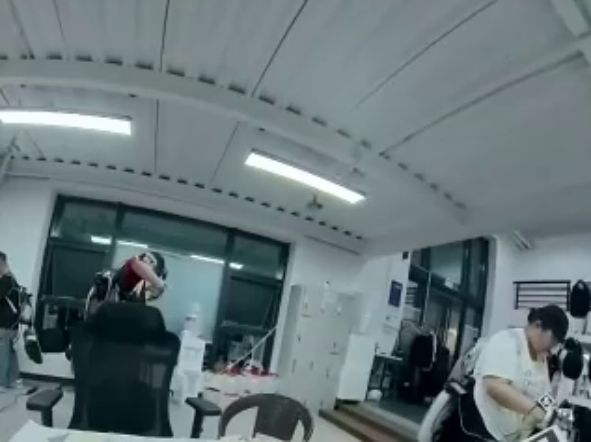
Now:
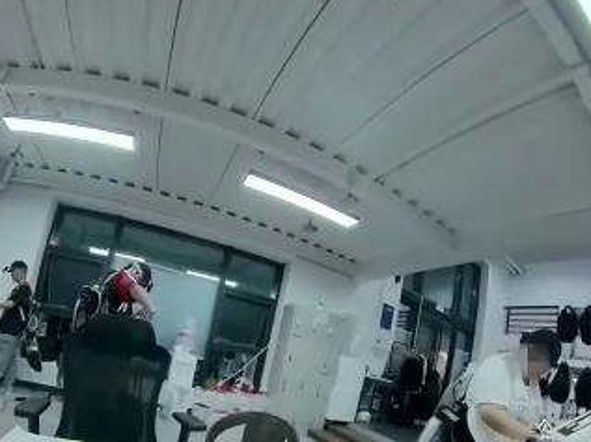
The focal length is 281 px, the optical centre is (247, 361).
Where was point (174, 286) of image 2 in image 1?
[179, 271]
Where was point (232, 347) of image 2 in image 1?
[239, 330]
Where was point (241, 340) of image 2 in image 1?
[248, 322]
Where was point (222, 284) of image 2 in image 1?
[227, 266]
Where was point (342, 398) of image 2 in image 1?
[352, 377]
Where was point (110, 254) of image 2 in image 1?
[113, 242]
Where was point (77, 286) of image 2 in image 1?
[84, 275]
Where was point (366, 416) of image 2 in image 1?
[376, 395]
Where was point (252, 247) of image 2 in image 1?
[256, 227]
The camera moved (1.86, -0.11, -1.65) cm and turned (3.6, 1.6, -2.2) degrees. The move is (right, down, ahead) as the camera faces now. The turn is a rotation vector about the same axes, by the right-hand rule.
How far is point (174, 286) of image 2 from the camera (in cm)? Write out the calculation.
In image 1: (179, 271)
Lens distortion: small
Without the rotation = (179, 271) rotated by (-3.6, -1.6, 2.2) degrees = (175, 287)
Parallax in x = 175 - 174 = 1 px, too small to triangulate
Depth ≈ 400.4 cm
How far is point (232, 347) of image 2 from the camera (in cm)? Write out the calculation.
In image 1: (239, 330)
Lens distortion: small
Without the rotation = (239, 330) rotated by (-3.6, -1.6, 2.2) degrees = (232, 347)
Parallax in x = 232 - 232 = 0 px, too small to triangulate
Depth ≈ 431.1 cm
